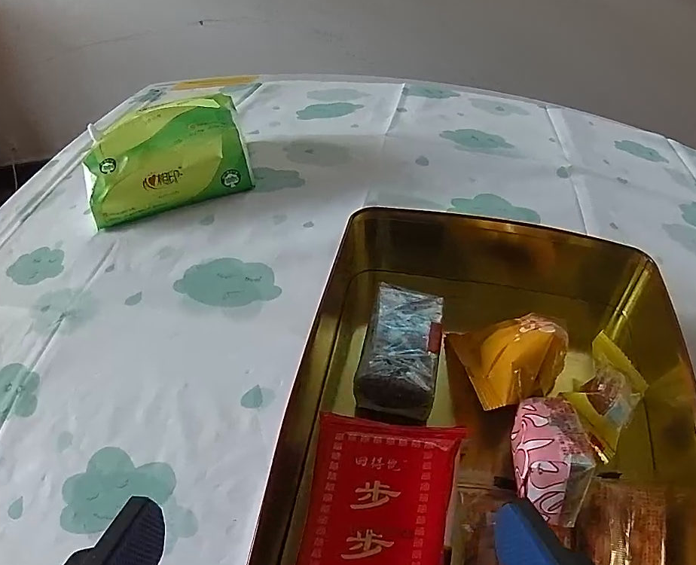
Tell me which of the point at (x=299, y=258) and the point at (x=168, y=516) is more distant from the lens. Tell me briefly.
The point at (x=299, y=258) is the farther one.

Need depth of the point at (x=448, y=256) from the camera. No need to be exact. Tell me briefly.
I'd say 10 inches.

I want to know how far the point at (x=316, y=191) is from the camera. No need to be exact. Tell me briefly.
Looks like 14 inches.

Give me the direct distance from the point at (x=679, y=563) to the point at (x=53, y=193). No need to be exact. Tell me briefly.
Just about 23 inches.

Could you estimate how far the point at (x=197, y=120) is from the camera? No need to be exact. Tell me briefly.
The point at (x=197, y=120) sits about 13 inches away.

